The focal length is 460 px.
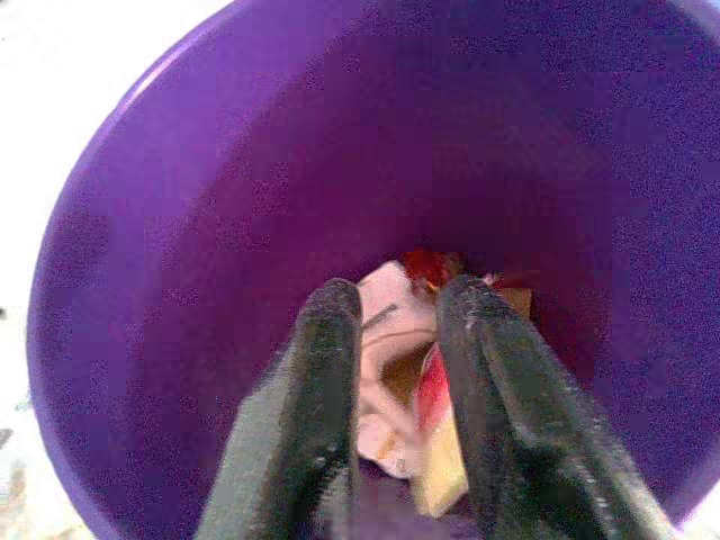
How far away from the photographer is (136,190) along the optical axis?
10.05 inches

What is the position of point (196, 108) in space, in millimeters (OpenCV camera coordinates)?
(-93, -90, 261)

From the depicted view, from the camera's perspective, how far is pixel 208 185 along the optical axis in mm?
291

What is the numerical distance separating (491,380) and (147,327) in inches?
9.37

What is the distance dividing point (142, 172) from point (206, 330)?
0.356 ft

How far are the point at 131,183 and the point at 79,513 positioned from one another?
163 millimetres

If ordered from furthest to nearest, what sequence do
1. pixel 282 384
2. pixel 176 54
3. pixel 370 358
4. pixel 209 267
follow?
pixel 370 358, pixel 209 267, pixel 176 54, pixel 282 384

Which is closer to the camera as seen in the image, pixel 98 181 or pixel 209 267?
pixel 98 181

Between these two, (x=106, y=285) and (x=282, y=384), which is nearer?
(x=282, y=384)

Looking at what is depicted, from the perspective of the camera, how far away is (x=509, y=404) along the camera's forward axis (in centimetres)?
6.2

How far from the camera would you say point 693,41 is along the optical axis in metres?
0.159

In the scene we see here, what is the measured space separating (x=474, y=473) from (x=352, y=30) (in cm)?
24.8

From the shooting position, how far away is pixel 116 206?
0.246 meters

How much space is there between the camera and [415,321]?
436 mm

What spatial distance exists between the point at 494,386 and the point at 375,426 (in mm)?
348

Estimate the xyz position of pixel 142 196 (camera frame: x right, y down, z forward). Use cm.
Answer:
(-12.3, -4.0, 25.9)

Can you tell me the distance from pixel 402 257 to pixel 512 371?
402 millimetres

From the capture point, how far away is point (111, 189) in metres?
0.243

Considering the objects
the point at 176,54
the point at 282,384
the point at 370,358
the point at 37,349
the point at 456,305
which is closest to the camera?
the point at 282,384

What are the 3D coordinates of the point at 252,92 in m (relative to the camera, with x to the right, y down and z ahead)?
(-0.064, -0.104, 0.273)

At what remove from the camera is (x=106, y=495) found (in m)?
0.168

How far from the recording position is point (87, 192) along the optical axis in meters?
0.232

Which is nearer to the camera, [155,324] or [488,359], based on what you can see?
[488,359]
